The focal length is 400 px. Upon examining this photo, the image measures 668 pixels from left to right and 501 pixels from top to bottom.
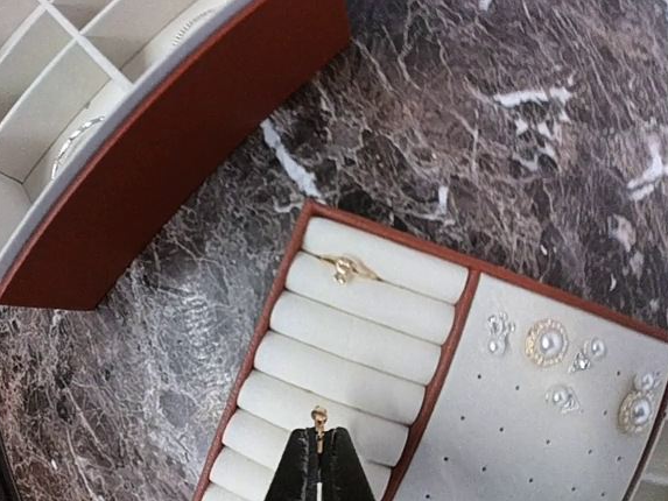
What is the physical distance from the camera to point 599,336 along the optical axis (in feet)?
0.374

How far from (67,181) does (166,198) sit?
4.7 cm

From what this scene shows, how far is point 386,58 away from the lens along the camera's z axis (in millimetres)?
162

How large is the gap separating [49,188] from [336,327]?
0.101 metres

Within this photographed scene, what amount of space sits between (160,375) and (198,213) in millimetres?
70

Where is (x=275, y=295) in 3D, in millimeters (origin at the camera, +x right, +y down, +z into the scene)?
(-19, 15, 128)

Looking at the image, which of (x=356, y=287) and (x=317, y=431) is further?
(x=356, y=287)

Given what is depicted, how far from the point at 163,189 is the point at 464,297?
0.115 metres

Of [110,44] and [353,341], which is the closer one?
[353,341]

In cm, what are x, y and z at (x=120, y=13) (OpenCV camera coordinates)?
(-10.0, -11.2, 14.7)

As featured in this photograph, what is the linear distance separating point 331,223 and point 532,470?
109mm

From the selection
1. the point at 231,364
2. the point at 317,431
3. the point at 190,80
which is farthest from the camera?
the point at 231,364

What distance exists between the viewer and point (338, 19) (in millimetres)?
144

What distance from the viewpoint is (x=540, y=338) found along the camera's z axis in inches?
4.56

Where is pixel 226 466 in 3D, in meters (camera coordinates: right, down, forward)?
(-0.036, 0.074, 0.120)

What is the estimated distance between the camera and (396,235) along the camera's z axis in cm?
12.7

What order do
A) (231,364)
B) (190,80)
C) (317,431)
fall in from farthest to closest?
(231,364), (190,80), (317,431)

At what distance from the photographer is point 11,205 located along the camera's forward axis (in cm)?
14.3

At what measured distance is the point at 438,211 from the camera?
5.88 inches

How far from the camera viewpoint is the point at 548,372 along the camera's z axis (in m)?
0.114

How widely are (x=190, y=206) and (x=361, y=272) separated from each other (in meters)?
0.081

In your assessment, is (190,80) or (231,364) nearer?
(190,80)

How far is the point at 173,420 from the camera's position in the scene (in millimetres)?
146
